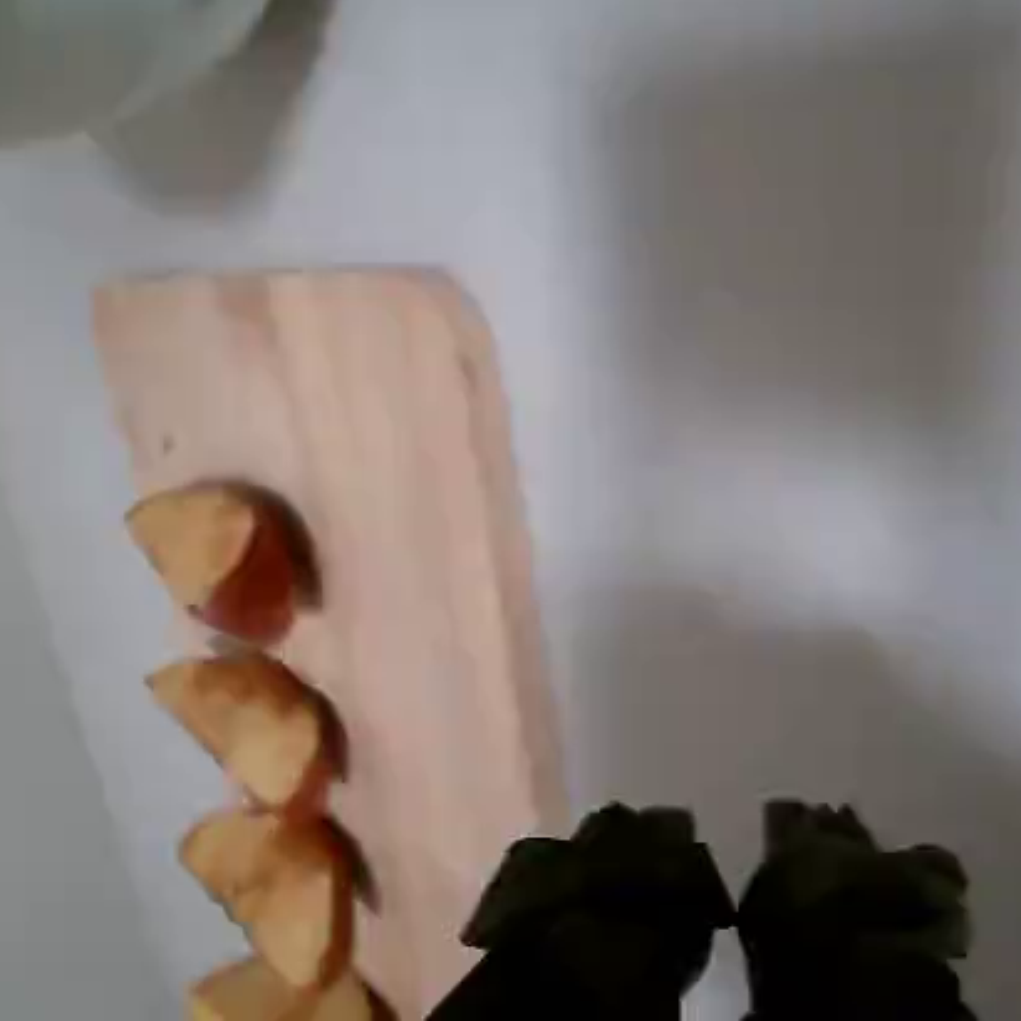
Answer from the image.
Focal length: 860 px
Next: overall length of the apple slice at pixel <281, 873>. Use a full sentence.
Measured end to end, the apple slice at pixel <281, 873> is approximately 3.7 cm.
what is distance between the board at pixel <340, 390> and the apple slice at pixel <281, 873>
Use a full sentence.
The distance from the board at pixel <340, 390> to the apple slice at pixel <281, 873> is 9.3 cm.
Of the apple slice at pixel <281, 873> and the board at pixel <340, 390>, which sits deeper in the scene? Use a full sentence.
Of the apple slice at pixel <281, 873> and the board at pixel <340, 390>, the camera is farther from the apple slice.
